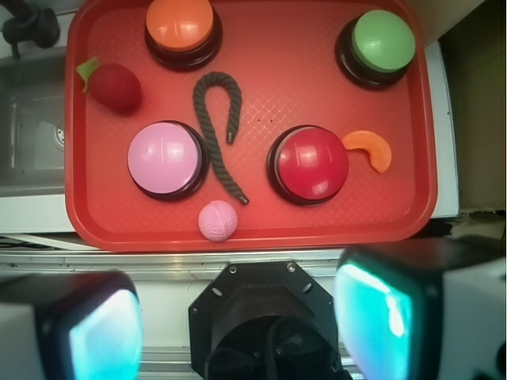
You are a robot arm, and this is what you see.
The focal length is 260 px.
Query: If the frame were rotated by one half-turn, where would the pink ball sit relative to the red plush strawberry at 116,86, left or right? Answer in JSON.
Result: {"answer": "left"}
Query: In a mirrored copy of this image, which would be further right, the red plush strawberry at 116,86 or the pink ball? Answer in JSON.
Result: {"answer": "the red plush strawberry"}
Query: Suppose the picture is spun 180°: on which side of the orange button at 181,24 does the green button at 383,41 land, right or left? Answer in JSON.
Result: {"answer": "left"}
